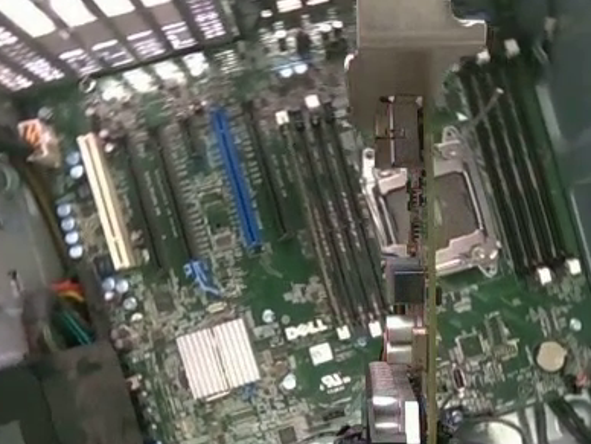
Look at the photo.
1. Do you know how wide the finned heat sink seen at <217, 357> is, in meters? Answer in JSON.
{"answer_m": 0.044}
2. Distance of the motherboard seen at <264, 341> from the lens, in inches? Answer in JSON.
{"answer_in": 15.3}
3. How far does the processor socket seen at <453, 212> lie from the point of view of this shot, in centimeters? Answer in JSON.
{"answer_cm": 39.5}
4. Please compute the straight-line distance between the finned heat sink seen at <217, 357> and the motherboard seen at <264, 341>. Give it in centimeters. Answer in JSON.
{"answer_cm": 3.1}
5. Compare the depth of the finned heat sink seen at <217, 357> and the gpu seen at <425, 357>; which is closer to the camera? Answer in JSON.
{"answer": "gpu"}
